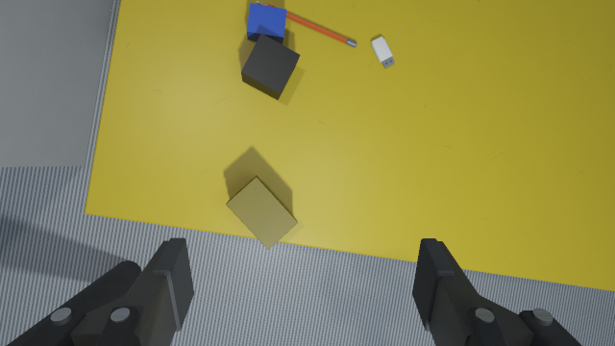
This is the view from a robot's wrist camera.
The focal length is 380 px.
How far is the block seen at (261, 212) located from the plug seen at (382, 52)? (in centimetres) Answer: 24.5 cm
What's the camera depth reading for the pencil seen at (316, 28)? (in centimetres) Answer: 45.6 cm
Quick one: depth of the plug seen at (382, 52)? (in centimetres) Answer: 46.6 cm
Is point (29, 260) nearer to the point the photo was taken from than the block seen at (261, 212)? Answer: no
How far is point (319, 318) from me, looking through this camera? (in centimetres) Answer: 130.0 cm
